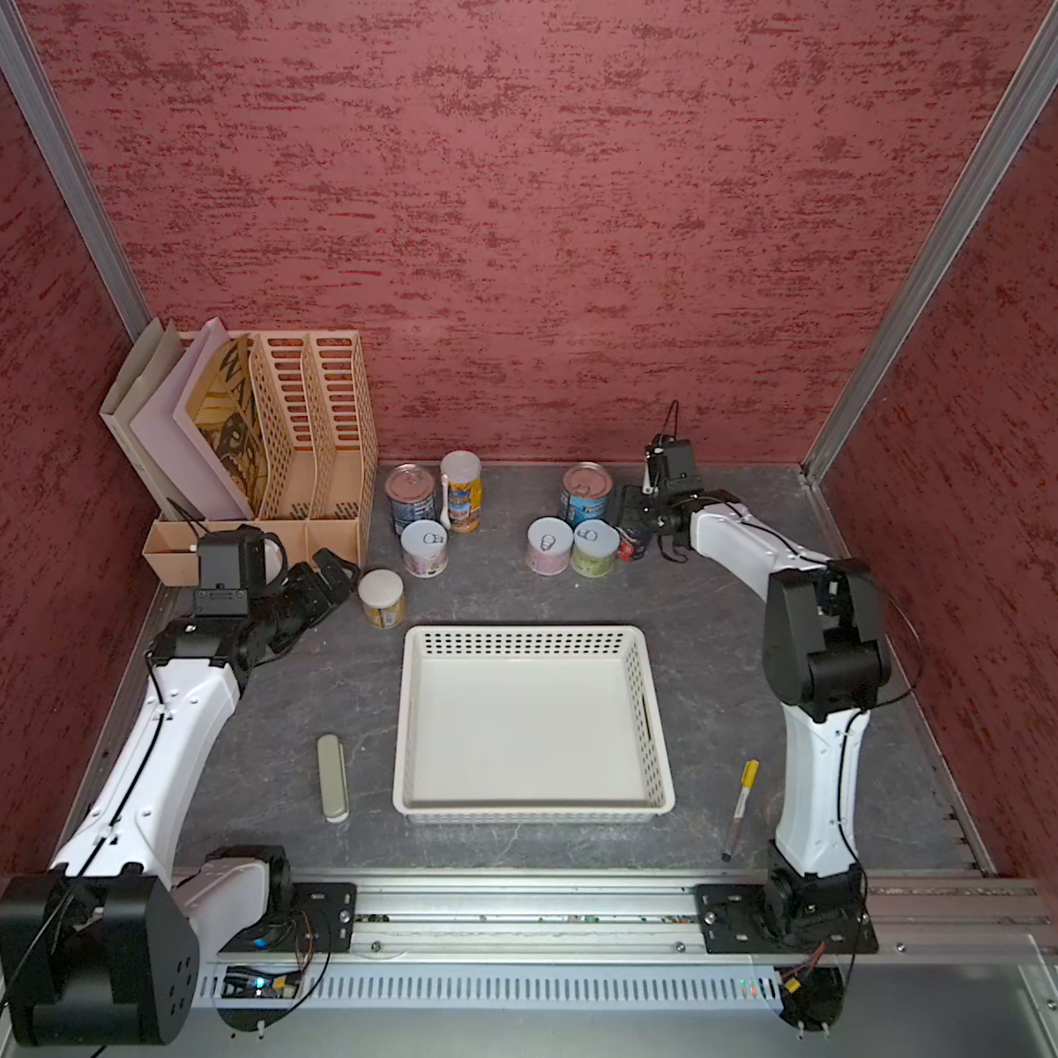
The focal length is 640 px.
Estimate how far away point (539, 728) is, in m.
0.903
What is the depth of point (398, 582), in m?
0.968
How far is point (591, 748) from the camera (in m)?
0.879
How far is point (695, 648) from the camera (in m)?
0.992
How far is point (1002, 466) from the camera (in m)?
0.830
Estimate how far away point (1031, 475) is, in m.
0.785
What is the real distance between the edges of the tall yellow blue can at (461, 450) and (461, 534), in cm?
15.2
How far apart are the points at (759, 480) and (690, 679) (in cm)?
46.9
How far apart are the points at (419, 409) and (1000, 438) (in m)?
0.871
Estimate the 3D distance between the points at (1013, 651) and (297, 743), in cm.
94.5
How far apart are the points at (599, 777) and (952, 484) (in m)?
0.656
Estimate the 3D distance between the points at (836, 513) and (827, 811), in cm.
75.3
